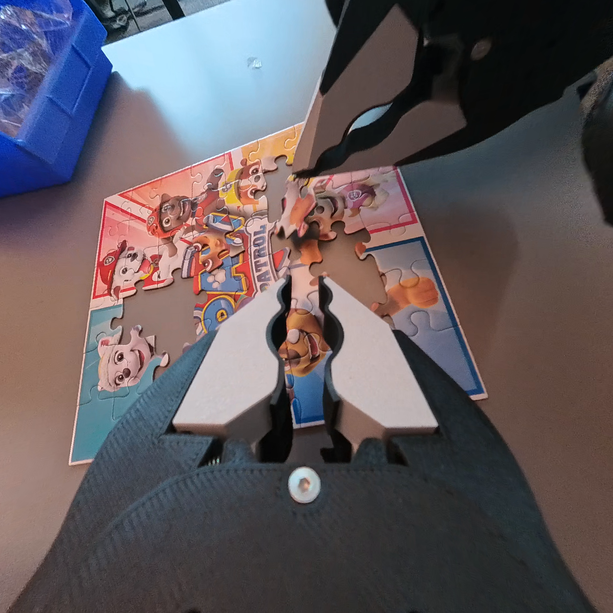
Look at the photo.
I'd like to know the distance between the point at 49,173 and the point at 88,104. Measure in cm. 9.8 centimetres.
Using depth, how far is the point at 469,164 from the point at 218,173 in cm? 19.4 centimetres.
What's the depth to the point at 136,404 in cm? 6.9 centimetres.
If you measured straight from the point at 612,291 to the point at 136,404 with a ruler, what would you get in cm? 21.0 centimetres.
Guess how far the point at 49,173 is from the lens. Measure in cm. 26.1 centimetres.
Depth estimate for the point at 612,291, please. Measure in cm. 12.9 centimetres.
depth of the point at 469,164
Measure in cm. 16.9 centimetres.
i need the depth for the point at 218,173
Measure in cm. 22.5 centimetres.
